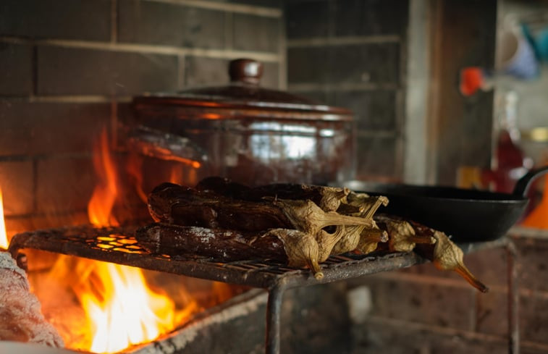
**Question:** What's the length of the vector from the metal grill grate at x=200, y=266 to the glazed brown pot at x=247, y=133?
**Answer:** Around 0.30 metres.

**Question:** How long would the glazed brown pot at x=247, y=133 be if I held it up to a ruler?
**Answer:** My estimate is 0.27 metres.

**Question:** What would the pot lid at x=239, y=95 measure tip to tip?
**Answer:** Maybe 0.28 metres.

